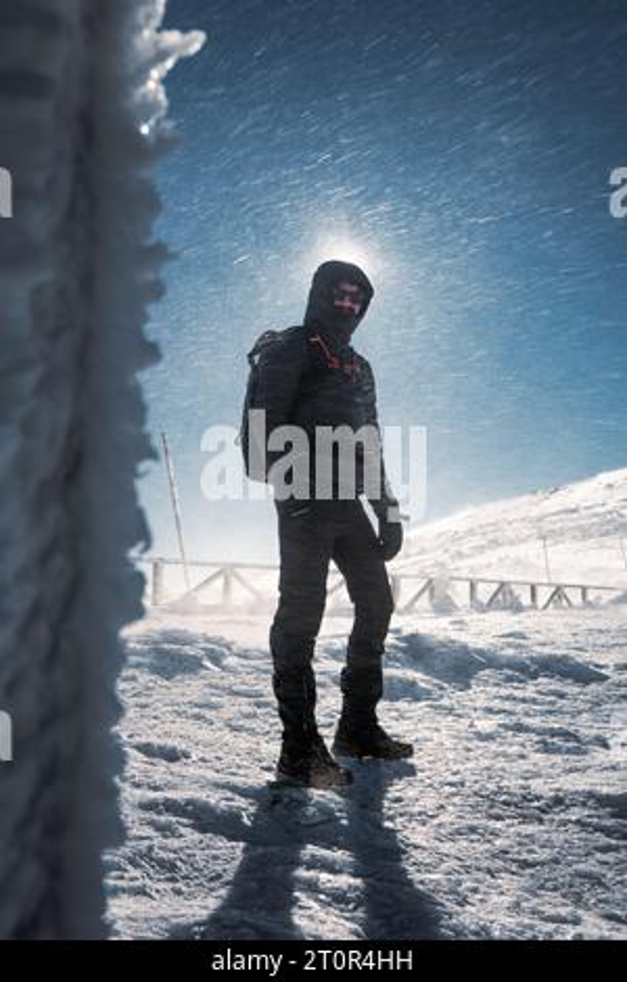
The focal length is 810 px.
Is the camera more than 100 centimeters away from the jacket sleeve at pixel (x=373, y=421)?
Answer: Yes.
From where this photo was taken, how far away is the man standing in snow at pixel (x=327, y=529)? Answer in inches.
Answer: 106.0 inches.
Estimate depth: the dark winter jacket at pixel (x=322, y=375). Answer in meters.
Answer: 2.842 meters.
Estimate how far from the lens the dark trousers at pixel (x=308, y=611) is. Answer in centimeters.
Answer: 258.7 centimeters.
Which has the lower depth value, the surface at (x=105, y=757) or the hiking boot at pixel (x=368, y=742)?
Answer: The surface at (x=105, y=757).
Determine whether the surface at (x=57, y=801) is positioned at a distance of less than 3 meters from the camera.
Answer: Yes.
